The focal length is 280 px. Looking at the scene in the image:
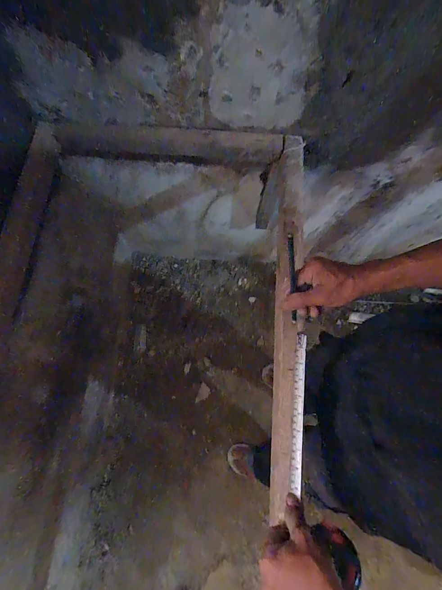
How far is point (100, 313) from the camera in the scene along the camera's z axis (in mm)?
1187

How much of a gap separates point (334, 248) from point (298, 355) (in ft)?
2.53

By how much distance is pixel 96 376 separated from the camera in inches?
43.92

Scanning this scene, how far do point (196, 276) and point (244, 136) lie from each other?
2.457 feet

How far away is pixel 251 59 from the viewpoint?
18.72 inches

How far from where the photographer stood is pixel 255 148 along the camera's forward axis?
24.61 inches

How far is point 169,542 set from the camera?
106.3cm

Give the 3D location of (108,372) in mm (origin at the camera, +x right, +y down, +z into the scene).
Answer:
(-464, 319, 1150)

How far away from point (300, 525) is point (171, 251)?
1.04m

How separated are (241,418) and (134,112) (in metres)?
1.09

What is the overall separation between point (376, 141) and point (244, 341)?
855mm

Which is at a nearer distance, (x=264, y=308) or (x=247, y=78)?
(x=247, y=78)

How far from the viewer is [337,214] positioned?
34.80 inches

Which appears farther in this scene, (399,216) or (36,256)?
(36,256)

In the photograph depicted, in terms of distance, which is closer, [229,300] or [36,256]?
[36,256]

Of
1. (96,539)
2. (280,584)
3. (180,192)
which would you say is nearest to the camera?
(280,584)

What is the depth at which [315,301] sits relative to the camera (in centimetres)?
39.9

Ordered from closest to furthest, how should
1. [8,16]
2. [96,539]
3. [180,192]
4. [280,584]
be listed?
[280,584]
[8,16]
[180,192]
[96,539]

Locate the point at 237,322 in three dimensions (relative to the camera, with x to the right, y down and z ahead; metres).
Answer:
(0.076, 0.124, 1.247)

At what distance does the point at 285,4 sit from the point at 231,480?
1363mm

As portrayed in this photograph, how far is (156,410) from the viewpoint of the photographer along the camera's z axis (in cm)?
113.9

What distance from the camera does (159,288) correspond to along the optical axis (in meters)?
1.26

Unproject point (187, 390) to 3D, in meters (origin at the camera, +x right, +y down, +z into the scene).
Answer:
(-0.144, 0.403, 1.178)
